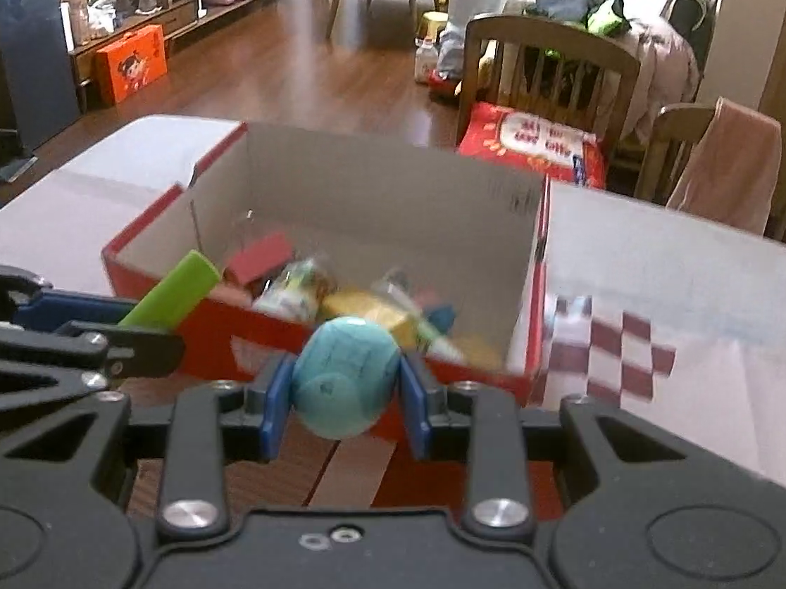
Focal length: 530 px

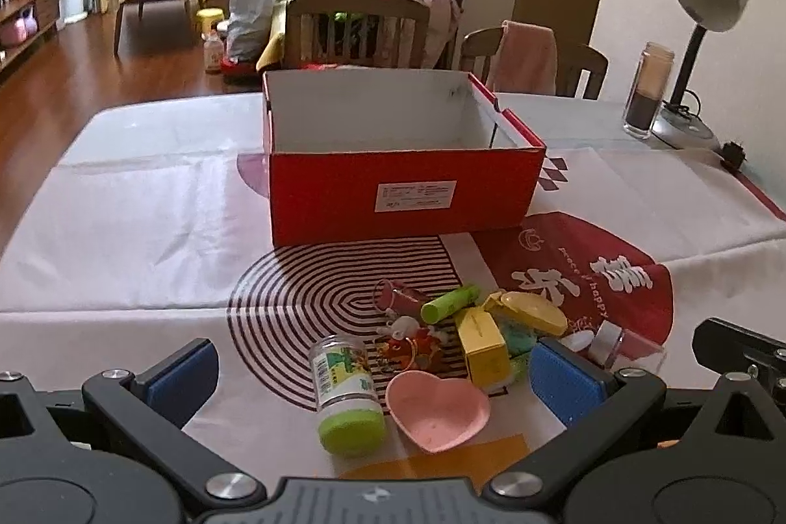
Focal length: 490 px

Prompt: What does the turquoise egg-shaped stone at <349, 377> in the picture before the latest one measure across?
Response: About 1.0 inches.

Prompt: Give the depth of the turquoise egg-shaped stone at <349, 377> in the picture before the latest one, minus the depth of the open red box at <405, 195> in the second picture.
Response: -13.0 inches.

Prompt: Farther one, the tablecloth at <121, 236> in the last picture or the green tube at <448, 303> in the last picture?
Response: The tablecloth.

